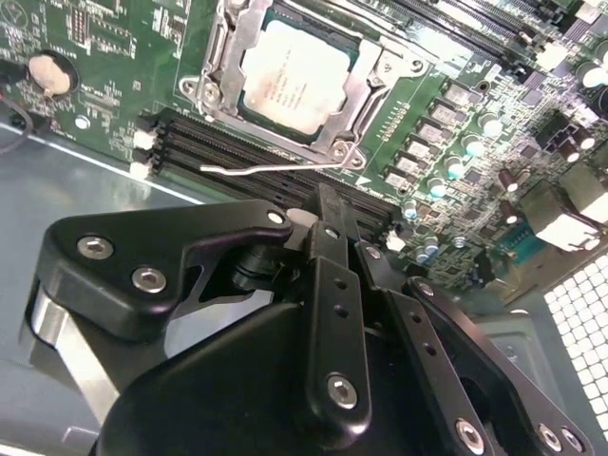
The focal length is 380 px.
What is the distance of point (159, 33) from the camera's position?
0.570 feet

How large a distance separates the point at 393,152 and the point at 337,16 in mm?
73

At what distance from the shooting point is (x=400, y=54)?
16.4cm

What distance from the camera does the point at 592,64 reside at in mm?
155

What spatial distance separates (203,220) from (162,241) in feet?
0.049

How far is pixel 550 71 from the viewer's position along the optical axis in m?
0.163

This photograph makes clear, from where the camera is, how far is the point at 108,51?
0.598ft

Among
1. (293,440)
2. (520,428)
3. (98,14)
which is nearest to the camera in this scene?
(293,440)

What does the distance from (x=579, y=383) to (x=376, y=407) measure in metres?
0.149

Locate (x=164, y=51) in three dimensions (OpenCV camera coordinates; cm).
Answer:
(-6.6, -8.4, 17.9)

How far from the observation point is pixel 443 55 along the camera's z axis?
164mm

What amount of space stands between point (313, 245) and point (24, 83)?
0.196 m

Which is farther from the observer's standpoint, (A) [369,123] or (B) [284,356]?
(A) [369,123]

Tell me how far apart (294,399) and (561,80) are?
18.1 cm

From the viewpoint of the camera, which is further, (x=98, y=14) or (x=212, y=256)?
(x=98, y=14)

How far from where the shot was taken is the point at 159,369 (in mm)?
61

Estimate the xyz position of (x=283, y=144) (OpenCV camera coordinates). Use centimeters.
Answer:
(-1.0, -4.4, 20.3)

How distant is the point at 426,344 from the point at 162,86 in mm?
175

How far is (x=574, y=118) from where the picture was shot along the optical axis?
0.572 ft

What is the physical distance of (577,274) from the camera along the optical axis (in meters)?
0.187

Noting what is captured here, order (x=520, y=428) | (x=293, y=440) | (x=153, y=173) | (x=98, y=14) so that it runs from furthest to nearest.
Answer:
(x=153, y=173) > (x=98, y=14) > (x=520, y=428) > (x=293, y=440)

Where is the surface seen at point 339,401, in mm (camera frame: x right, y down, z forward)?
(6, 28, 61)

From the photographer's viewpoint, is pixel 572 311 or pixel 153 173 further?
pixel 153 173
